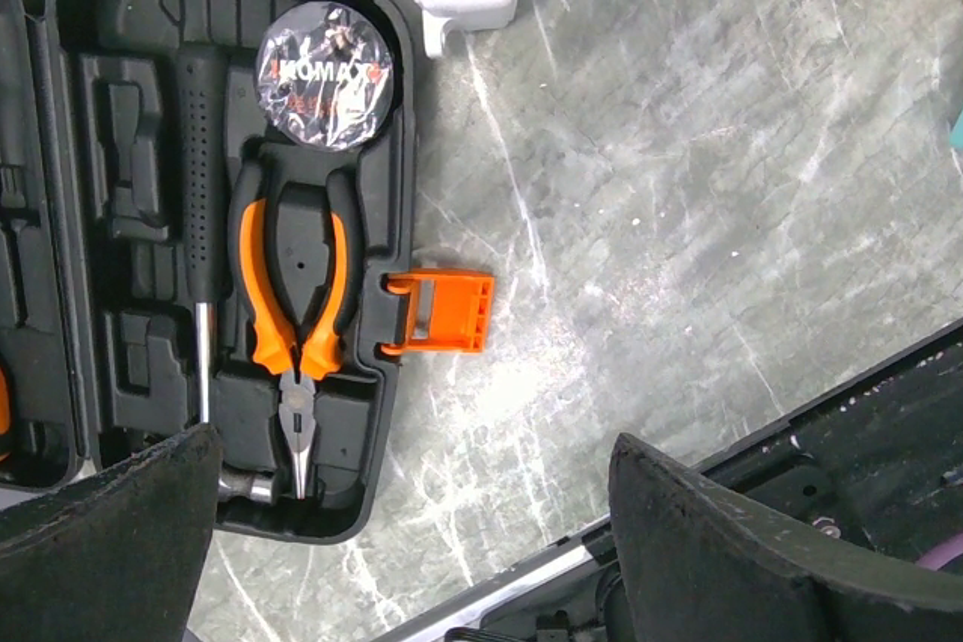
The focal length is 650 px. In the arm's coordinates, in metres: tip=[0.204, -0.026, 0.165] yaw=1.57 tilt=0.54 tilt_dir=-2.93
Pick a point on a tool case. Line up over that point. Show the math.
Tool case: at (50, 68)
Spot straight below the gripper: (472, 287)
Offset right in the picture ≈ -0.163 m
Offset up in the picture ≈ 0.088 m
Picture right, in the arm's axes = (cos(yaw), sin(yaw)) = (cos(1.57), sin(1.57)) = (0.001, 1.000)
Picture up, in the arm's axes = (-sin(yaw), cos(yaw)) = (-1.000, 0.001)
Move = offset right × picture right + offset up × picture up = -0.163 × (0.001, 1.000) + 0.088 × (-1.000, 0.001) = (-0.088, -0.163) m
Goal = tip + move = (0.204, -0.026) + (-0.088, -0.163) = (0.116, -0.189) m
Length of the move = √((-0.088)² + (-0.163)²) = 0.185 m
Lined up to begin with (within 0.02 m)? 0.185 ≥ 0.02, so no
